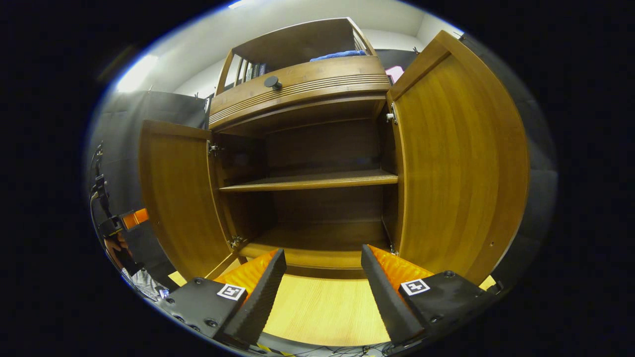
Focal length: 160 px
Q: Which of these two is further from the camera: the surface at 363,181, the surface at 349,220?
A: The surface at 349,220.
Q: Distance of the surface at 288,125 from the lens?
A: 0.61 metres.
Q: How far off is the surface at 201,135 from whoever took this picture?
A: 0.39 metres.
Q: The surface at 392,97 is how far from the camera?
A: 0.26 metres.
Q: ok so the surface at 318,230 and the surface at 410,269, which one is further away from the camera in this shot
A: The surface at 318,230.
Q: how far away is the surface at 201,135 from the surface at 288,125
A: 0.35 metres.
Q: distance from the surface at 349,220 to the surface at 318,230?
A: 0.16 metres.
